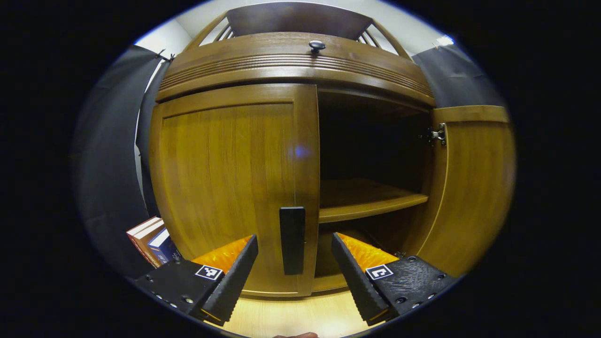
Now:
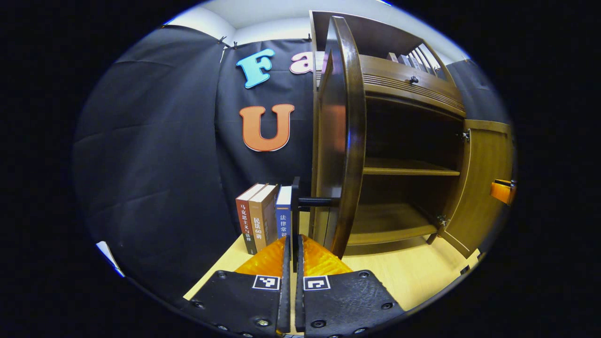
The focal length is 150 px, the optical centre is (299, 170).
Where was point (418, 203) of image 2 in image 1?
[367, 230]
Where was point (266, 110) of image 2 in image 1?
hidden
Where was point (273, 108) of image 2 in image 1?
hidden
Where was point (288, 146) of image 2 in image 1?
hidden
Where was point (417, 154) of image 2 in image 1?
[359, 168]
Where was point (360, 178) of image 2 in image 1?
moved
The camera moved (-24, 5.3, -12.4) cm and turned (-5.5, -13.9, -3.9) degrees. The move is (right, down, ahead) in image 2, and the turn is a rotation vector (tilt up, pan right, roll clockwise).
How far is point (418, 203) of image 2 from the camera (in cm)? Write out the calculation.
In image 1: (367, 230)
Lens distortion: too large to triangulate
Estimated depth ≈ 56.7 cm
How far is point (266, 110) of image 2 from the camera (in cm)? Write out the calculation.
In image 1: hidden, so can't triangulate
Estimated depth ≈ 74.1 cm
